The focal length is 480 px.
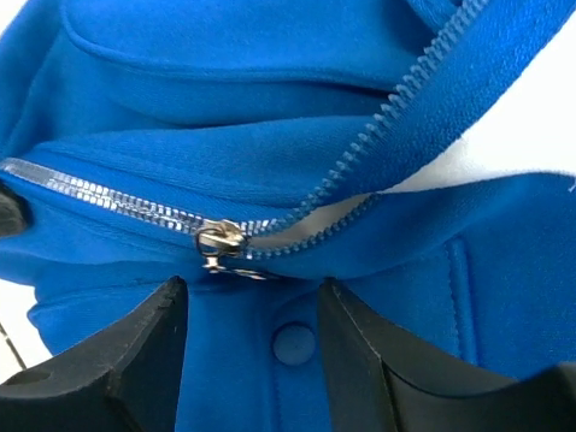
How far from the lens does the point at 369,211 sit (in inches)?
5.53

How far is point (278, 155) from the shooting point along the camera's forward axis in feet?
0.481

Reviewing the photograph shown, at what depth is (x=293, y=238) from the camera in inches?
5.69

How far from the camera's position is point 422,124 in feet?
0.392

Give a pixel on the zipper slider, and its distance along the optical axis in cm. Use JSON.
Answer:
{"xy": [222, 240], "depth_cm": 14.3}

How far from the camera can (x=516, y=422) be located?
0.144ft

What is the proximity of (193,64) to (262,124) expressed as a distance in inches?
1.41

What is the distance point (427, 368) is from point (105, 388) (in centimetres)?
5.1

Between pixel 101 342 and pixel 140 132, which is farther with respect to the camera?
pixel 140 132

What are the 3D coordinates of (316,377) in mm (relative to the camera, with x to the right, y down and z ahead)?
(9, 55, 161)

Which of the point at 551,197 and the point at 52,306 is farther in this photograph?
the point at 52,306

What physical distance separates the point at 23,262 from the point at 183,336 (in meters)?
0.106

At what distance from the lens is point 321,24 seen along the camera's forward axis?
0.159 metres

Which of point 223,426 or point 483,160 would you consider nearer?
point 483,160

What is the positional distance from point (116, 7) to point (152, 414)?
149 mm

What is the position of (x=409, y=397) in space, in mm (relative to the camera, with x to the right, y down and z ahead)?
(16, 24, 63)

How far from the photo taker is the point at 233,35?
163 mm

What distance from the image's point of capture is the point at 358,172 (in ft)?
0.417
